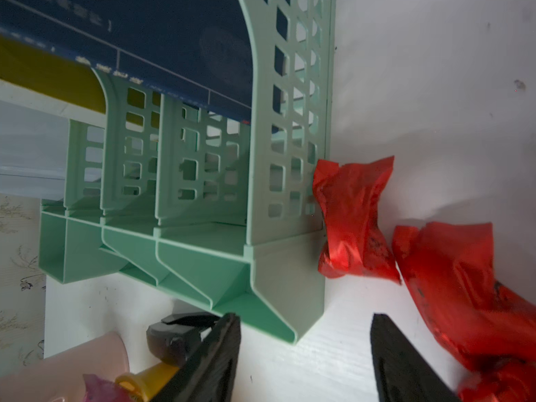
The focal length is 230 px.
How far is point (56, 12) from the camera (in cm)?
10.2
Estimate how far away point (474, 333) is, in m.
0.112
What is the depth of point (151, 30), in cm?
12.9
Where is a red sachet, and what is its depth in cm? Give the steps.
Position in the image: (348, 188)
Edge pixels: (353, 163), (358, 274)
Apparent size = √((358 - 353)² + (274 - 163)²) = 111 px
True size ≈ 6.6 cm
Distance from the camera = focal length · true size / apparent size = 230 · 6.6 / 111 = 13.7 cm
